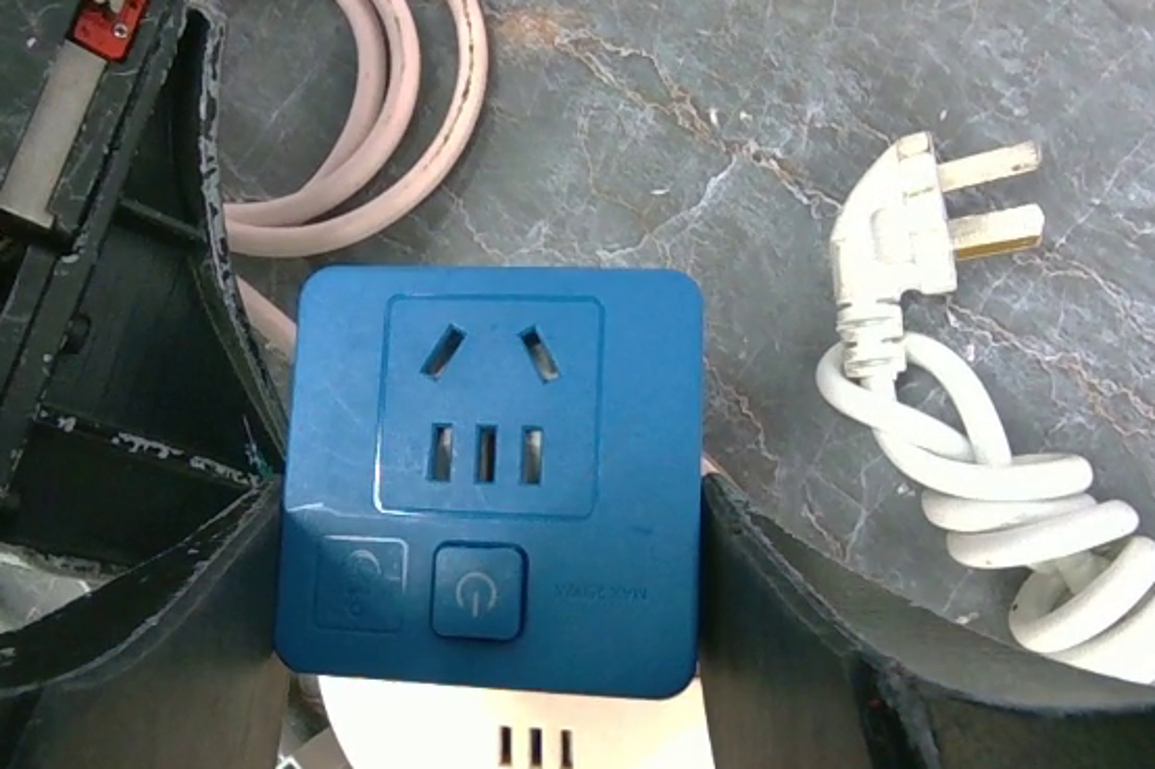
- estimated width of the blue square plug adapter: 2.2 inches.
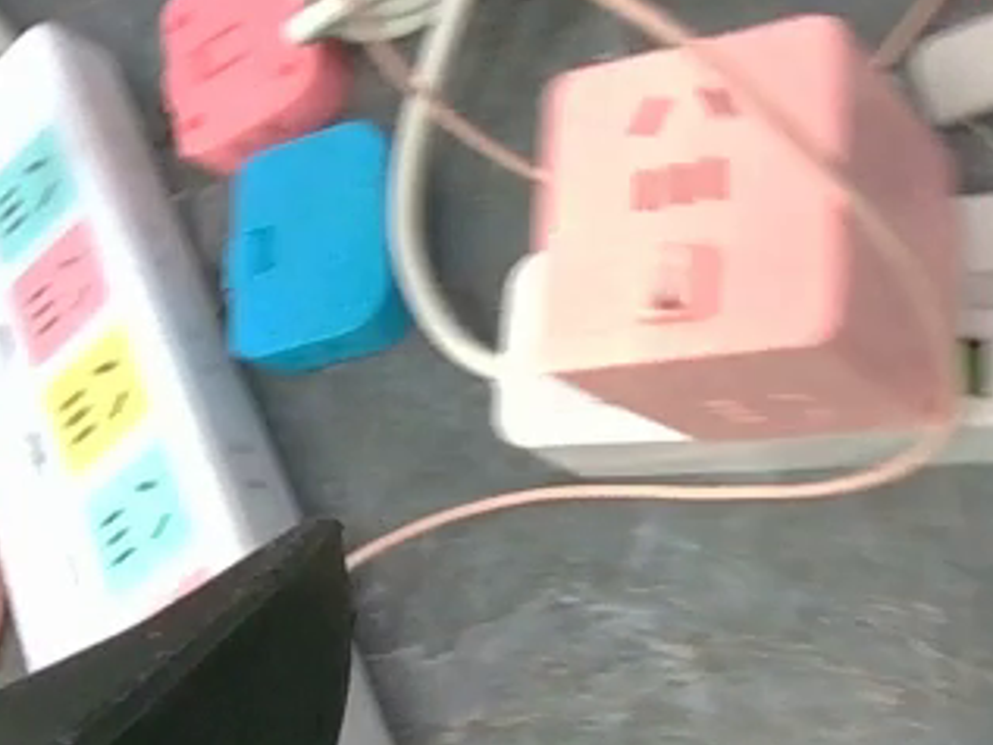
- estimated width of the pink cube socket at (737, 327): 3.2 inches.
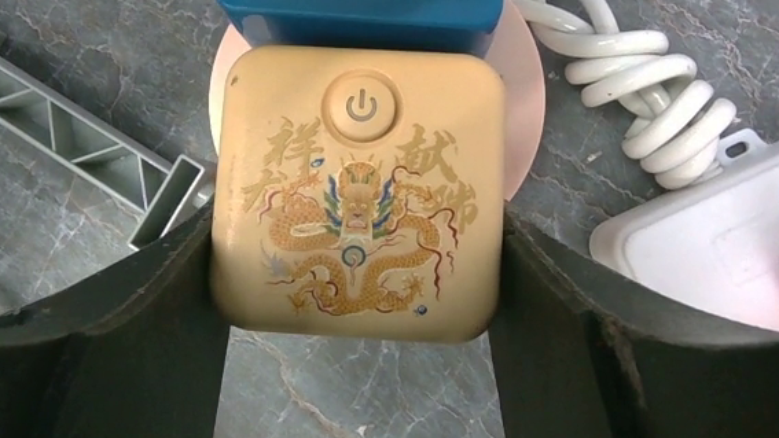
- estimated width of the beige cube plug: 2.2 inches.
